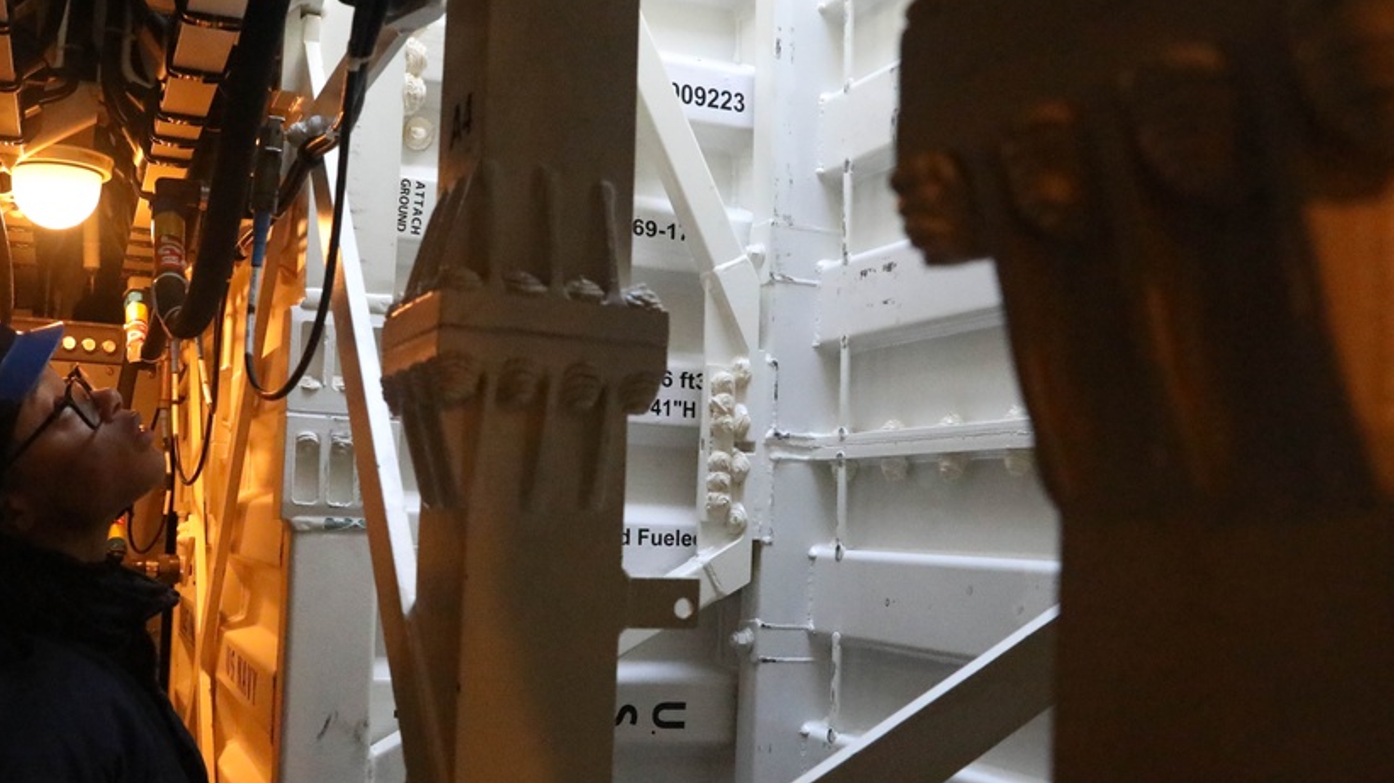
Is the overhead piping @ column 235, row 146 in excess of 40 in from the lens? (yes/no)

yes

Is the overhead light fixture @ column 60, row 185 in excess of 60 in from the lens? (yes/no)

yes

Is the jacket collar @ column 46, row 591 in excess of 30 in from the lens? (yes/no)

yes

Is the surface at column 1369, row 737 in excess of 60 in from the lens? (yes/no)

no

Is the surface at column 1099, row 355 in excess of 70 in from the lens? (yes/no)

no

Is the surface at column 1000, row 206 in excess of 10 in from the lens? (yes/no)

yes

